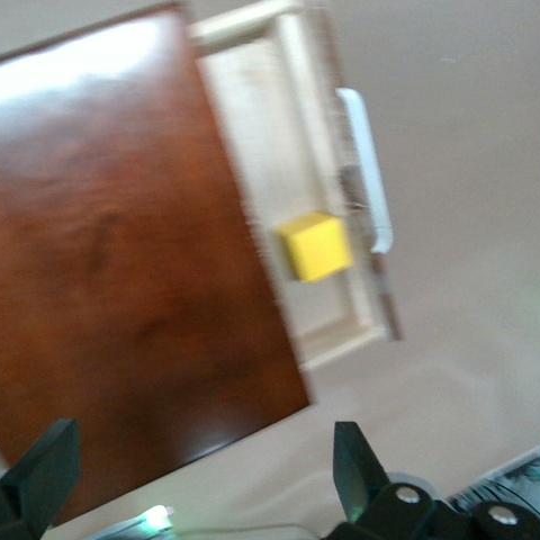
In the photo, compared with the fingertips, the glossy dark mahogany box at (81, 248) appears higher.
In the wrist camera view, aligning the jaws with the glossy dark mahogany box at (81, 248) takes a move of 97 millimetres to the left and 68 millimetres up.
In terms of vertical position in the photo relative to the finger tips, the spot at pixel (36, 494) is further down.
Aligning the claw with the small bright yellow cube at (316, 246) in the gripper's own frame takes 91 millimetres to the right and 67 millimetres up.
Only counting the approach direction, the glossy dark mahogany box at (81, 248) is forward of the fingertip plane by 153 millimetres.
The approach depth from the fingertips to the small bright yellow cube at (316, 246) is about 255 millimetres.
